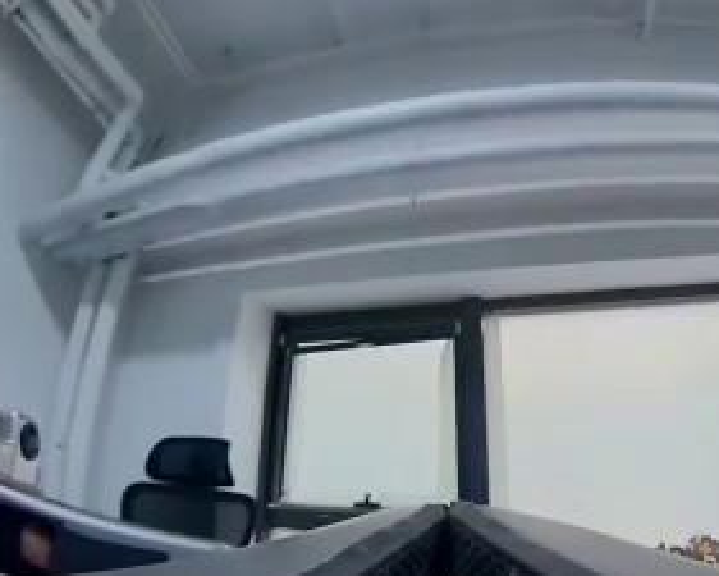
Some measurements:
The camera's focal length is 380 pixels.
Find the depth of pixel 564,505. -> roughly 1173 mm
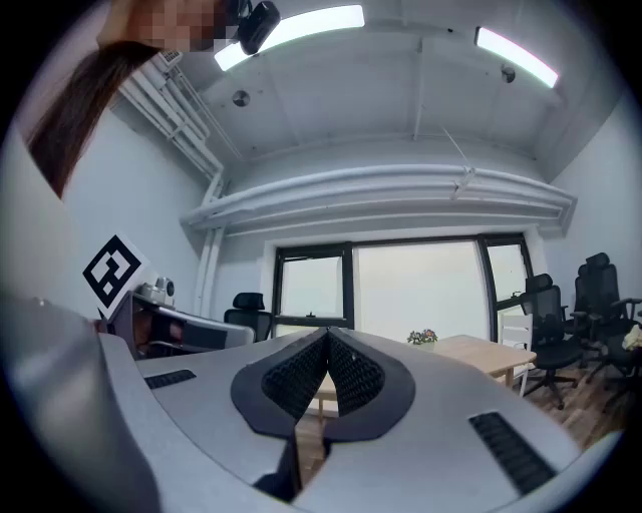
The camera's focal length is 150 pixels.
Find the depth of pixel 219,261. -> roughly 1805 mm
